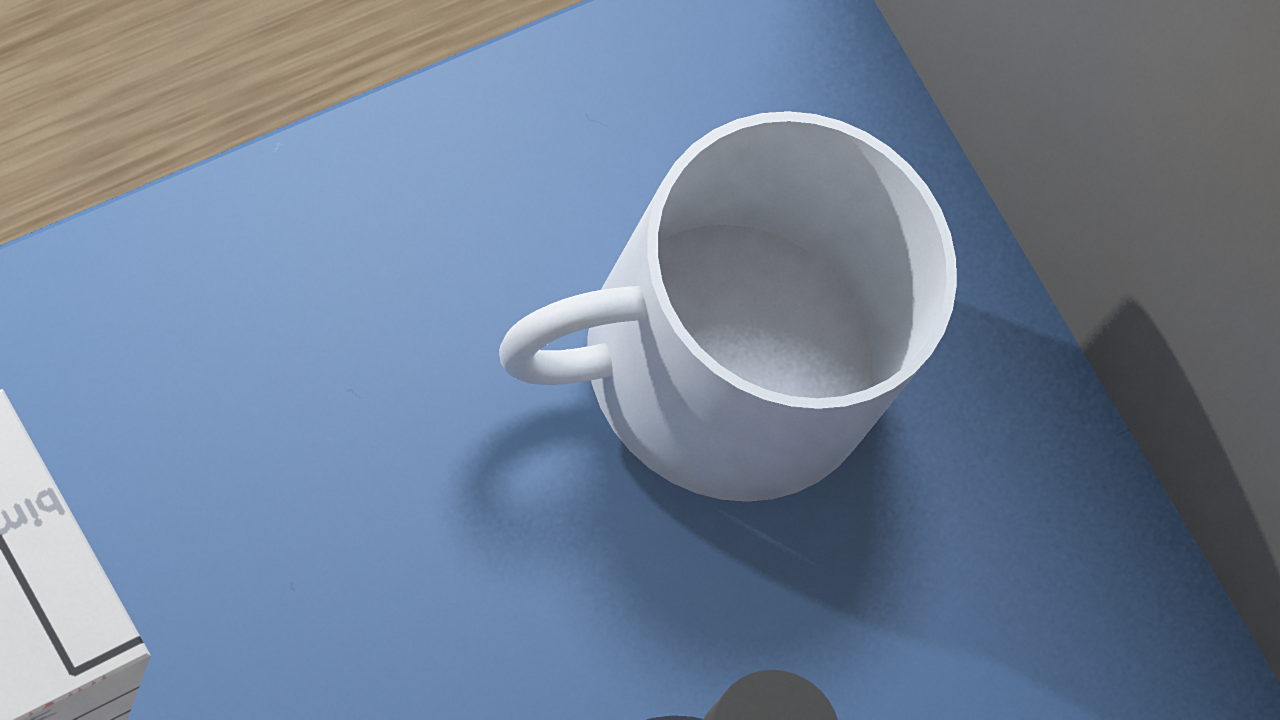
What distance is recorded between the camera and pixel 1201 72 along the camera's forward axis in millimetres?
1064

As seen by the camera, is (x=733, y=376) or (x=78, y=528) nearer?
(x=78, y=528)

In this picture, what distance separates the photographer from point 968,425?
117.4cm

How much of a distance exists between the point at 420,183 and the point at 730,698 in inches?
12.72

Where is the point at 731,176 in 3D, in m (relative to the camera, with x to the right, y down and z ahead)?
(0.027, -0.054, 1.138)

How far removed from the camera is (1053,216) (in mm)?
1173

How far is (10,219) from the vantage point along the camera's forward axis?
188.7 cm

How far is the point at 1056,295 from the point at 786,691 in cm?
33.7

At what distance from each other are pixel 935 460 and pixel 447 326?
0.152 meters

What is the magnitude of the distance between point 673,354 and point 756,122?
2.86 inches

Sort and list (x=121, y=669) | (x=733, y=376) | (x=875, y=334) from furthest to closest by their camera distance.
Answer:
(x=875, y=334)
(x=733, y=376)
(x=121, y=669)

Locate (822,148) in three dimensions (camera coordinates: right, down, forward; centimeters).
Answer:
(5.3, -6.1, 112.0)

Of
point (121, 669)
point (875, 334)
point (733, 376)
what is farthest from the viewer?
point (875, 334)

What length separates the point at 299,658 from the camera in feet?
3.615

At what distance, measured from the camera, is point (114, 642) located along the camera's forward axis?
2.880 ft

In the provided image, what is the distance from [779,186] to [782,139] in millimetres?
33

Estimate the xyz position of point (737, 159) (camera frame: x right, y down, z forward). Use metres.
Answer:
(0.028, -0.058, 1.126)

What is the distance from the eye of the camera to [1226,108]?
3.478ft

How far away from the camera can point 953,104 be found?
1200 mm

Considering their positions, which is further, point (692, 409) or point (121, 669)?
point (692, 409)

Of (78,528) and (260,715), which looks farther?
(260,715)

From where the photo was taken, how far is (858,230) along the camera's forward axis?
1.149 m

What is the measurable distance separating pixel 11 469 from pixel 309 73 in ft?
3.530
